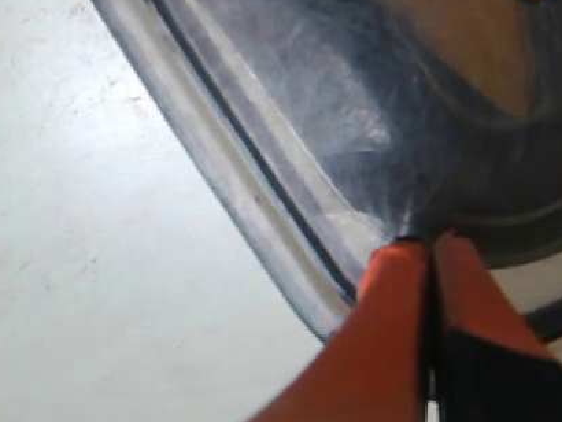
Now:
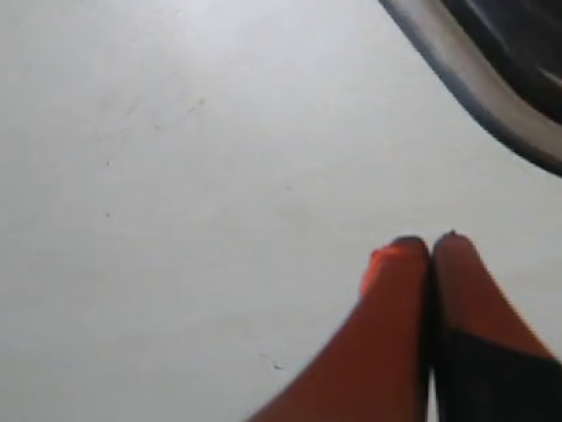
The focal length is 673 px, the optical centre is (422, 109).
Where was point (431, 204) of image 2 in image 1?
hidden
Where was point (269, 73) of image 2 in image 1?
[164, 232]
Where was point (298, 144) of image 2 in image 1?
[191, 302]
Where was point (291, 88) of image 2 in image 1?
[185, 247]
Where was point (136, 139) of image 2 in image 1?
[25, 298]
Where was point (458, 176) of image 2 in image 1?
hidden
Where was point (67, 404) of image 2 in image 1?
out of view
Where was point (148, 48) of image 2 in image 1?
[44, 208]
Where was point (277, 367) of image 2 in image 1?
out of view
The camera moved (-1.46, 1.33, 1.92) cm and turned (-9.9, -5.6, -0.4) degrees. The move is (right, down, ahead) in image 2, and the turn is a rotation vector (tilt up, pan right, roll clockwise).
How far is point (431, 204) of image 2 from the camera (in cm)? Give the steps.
In image 1: hidden, so can't triangulate
Estimated depth: about 23.9 cm
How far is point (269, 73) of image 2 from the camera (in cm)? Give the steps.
In image 1: (164, 232)
Lens distortion: small
Without the rotation = (164, 232) rotated by (9.9, 5.6, 0.4) degrees = (240, 111)
Disparity in y = 111 - 73 = 38 px
Pixels from centre = 111 - 109 = 2 px
Depth = (focal length * move down - pixels from centre * move ahead) / disparity = (673 * 1.33 - 2 * 1.92) / 38 = (895.09 - 3.84) / 38 = 891.25 / 38 = 23.5 cm
